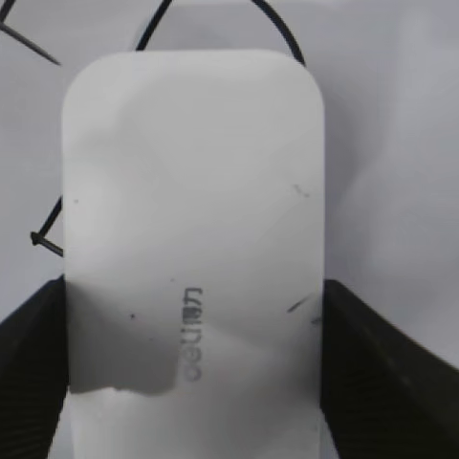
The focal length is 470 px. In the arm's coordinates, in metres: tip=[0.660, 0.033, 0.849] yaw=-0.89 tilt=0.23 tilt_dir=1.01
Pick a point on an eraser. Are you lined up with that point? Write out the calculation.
Eraser: at (194, 210)
Where the gripper would land: (191, 310)
Gap right in the picture ≈ 0.001 m
Gap up in the picture ≈ 0.029 m
Picture right, in the arm's axes = (cos(yaw), sin(yaw)) = (cos(-0.89), sin(-0.89)) = (0.629, -0.777)
Picture up, in the arm's axes = (-sin(yaw), cos(yaw)) = (0.777, 0.629)
Move = gap right × picture right + gap up × picture up = 0.001 × (0.629, -0.777) + 0.029 × (0.777, 0.629) = (0.023, 0.017) m
Target = tip + move = (0.660, 0.033) + (0.023, 0.017) = (0.683, 0.050) m
Distance to move = √(0.023² + 0.017²) = 0.029 m
Lined up (within 0.02 m)? 0.029 ≥ 0.02, so no
